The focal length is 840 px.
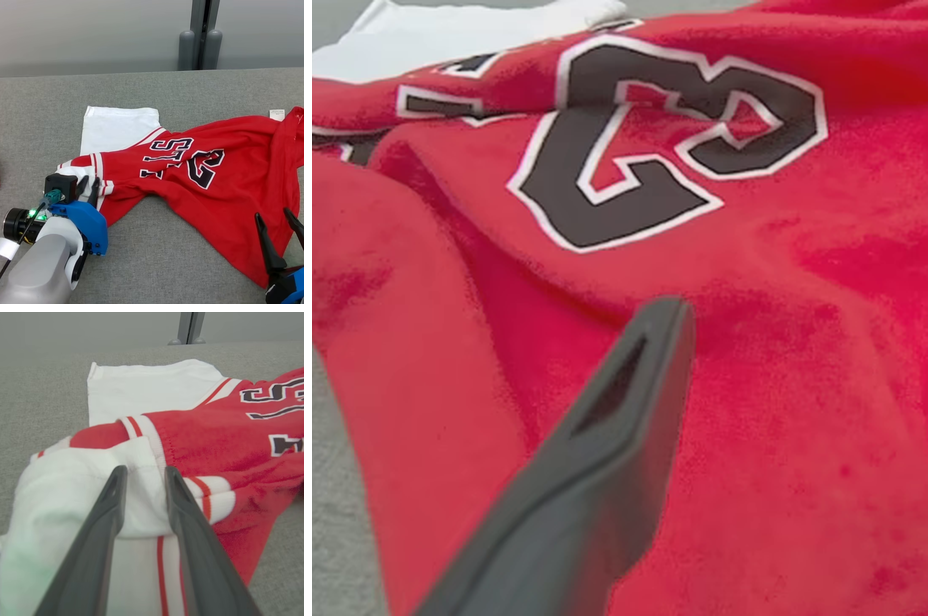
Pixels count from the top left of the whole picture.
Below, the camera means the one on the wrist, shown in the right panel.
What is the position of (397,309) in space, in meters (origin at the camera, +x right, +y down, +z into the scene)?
(-0.047, 0.000, 0.204)

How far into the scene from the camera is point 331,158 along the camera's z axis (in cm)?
23.3

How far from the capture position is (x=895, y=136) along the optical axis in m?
0.206

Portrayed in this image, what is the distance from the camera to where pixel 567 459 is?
3.38 inches

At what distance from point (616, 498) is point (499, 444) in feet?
0.303

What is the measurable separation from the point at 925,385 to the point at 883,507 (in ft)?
0.099

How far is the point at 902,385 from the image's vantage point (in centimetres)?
14.8

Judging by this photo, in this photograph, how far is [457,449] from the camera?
17.7 centimetres

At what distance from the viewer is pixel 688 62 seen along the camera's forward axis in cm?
22.4

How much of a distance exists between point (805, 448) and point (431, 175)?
0.124 metres

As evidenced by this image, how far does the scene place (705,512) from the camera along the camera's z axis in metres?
0.148

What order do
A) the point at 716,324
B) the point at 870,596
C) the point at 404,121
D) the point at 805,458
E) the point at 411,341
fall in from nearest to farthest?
1. the point at 870,596
2. the point at 805,458
3. the point at 716,324
4. the point at 411,341
5. the point at 404,121

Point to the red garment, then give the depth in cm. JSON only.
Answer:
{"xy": [836, 190], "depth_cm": 19.5}

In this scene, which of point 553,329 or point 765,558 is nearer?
point 765,558

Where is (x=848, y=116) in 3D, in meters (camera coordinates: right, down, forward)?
(0.060, -0.053, 0.218)

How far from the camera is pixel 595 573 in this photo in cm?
8.0

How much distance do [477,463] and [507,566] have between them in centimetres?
10.0

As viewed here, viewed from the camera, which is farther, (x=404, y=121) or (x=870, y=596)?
(x=404, y=121)
